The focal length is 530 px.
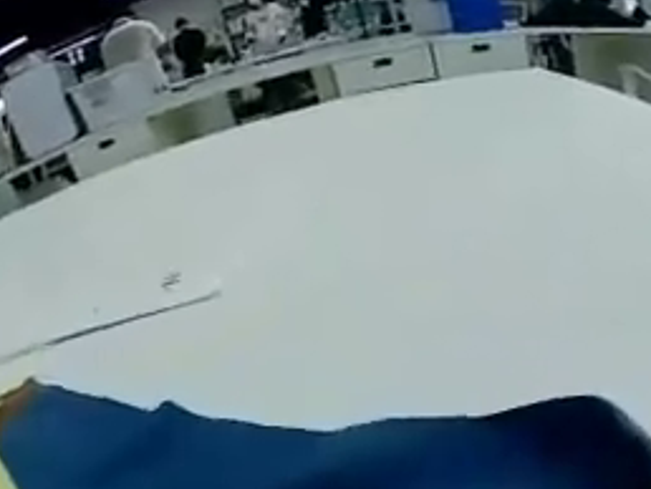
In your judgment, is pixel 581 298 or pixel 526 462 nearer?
pixel 526 462

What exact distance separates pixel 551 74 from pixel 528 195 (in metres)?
0.529

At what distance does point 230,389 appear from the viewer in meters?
0.216

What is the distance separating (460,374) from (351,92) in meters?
1.973

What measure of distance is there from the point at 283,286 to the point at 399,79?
1.885 metres

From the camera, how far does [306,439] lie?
6.72 inches

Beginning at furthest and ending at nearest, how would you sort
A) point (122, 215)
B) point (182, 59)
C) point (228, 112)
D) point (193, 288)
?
point (182, 59) > point (228, 112) > point (122, 215) > point (193, 288)

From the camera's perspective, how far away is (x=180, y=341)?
26.7cm

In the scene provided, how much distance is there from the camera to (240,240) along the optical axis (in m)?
0.378

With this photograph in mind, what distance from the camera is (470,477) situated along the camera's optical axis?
0.133 meters

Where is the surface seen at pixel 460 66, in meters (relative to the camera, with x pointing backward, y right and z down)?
(-2.000, 0.528, -0.730)

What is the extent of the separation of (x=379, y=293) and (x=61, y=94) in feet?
7.095

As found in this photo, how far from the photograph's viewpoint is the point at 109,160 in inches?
80.42

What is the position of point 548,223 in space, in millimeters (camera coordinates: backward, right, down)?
(-293, 129, -18)

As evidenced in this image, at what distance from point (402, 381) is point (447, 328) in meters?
0.038

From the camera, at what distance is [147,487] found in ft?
0.543

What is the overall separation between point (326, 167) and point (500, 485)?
39.9 centimetres

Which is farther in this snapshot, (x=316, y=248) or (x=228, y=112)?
(x=228, y=112)

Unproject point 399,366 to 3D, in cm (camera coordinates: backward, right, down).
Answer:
(-20.4, 3.0, 4.8)

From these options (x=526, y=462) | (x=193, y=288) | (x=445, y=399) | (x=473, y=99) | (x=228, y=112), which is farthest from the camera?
(x=228, y=112)

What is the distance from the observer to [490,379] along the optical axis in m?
0.185

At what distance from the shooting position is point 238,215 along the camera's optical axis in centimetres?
43.4

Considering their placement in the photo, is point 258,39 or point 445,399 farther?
point 258,39
